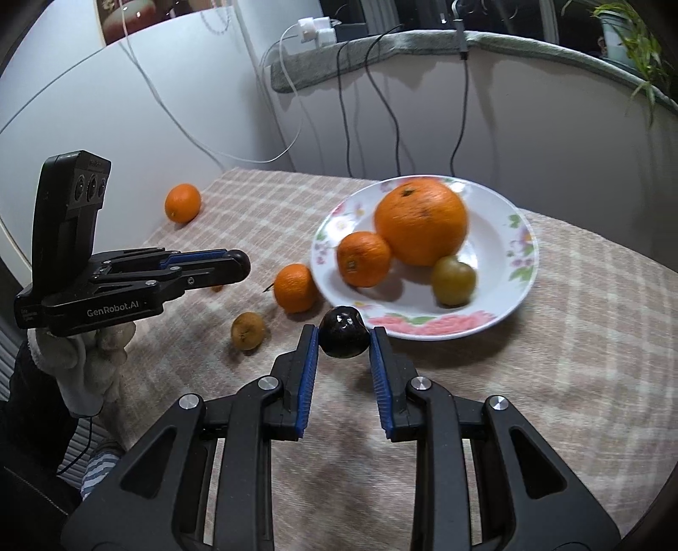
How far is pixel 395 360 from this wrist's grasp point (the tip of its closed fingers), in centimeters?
4.2

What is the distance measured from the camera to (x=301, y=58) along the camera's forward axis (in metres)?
0.389

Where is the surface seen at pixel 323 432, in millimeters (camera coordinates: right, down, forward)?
(-11, 100, 135)

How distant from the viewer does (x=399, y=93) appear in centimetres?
36.6

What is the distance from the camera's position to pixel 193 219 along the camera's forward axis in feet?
1.266

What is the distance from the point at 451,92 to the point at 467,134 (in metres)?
0.076

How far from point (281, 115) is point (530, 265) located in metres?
0.599

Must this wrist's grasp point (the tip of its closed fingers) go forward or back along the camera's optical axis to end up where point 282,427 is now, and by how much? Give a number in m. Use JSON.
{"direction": "back", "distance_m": 0.065}

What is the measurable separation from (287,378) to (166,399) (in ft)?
0.567

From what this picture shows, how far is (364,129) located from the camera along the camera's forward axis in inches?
18.26

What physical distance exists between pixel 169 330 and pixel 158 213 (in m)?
0.303

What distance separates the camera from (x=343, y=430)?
5.27 inches

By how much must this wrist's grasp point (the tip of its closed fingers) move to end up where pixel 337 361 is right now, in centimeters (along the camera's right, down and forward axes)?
(-0.4, 2.8, 4.1)

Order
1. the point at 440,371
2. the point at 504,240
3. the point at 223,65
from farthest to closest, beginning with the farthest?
1. the point at 223,65
2. the point at 504,240
3. the point at 440,371

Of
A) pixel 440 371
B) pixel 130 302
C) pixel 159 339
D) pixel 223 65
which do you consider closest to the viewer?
pixel 130 302

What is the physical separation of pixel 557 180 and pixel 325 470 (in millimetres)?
482

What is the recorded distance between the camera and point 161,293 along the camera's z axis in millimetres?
120

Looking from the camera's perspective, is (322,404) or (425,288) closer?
(322,404)

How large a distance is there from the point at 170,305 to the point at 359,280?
0.220 meters

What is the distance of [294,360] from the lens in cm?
9.2

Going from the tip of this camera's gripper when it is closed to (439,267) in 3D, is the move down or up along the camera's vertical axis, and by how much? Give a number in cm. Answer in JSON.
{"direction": "up", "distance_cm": 3.7}

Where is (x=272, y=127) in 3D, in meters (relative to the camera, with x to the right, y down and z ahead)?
(-0.170, -0.346, 0.561)

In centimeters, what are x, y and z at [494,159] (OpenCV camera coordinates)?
(25.7, -18.1, 35.5)

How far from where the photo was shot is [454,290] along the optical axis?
6.19 inches

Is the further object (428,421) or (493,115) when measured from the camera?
(493,115)

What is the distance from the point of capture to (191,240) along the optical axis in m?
0.331

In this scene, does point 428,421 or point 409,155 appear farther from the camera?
point 409,155
